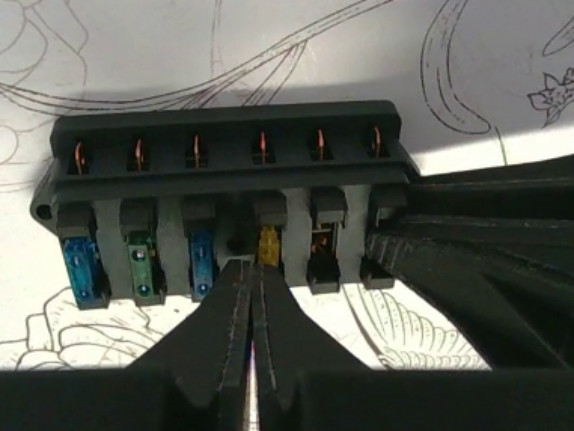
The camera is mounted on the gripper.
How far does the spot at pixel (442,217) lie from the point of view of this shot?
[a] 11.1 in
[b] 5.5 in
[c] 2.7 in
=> [b] 5.5 in
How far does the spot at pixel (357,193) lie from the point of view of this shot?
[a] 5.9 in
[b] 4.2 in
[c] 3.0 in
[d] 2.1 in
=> [a] 5.9 in
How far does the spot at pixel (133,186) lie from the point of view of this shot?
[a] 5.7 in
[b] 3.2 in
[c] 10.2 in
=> [a] 5.7 in
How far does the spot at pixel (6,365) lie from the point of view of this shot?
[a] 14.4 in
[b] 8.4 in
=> [b] 8.4 in
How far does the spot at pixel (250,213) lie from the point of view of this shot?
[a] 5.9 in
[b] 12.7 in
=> [a] 5.9 in
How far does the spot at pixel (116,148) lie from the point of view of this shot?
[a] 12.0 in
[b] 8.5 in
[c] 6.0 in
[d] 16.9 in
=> [c] 6.0 in
